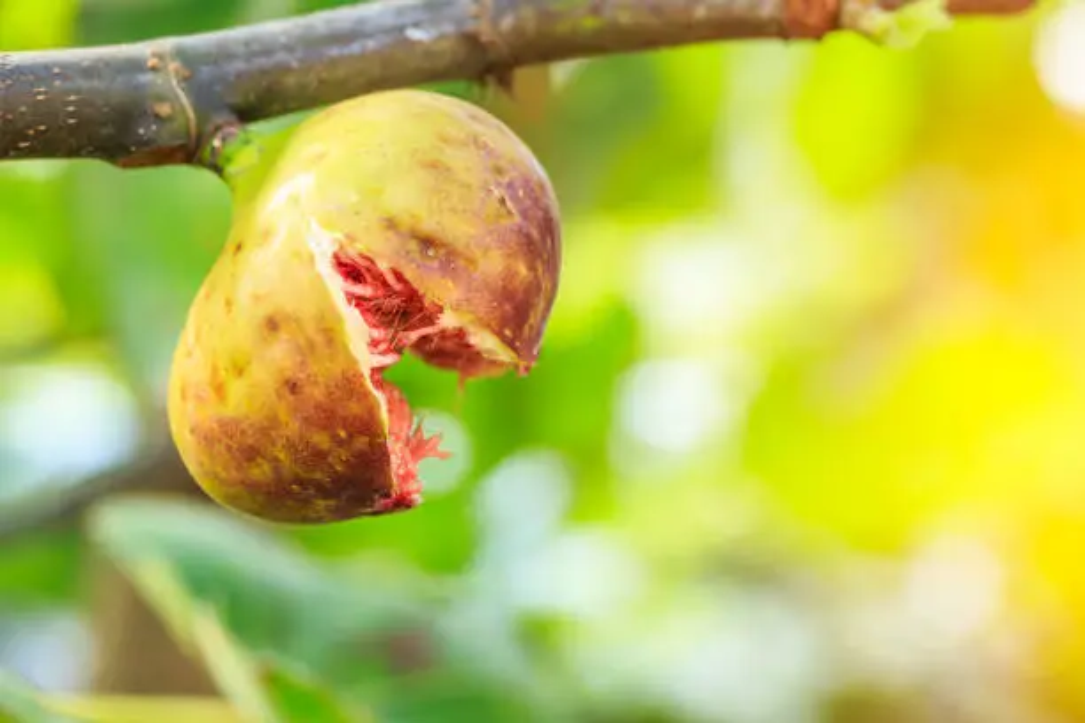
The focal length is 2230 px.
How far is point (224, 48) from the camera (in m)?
0.276
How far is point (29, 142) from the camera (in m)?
0.258
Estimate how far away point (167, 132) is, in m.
0.272
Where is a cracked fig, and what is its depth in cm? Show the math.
Position in the image: (360, 303)
Opposite edges: (222, 502), (495, 119)
Size in pixels = √((495 − 222)² + (502 − 119)²) = 470 px
True size ≈ 5.6 cm
Distance = focal length × true size / size in pixels = 2230 × 5.6 / 470 = 26.6 cm
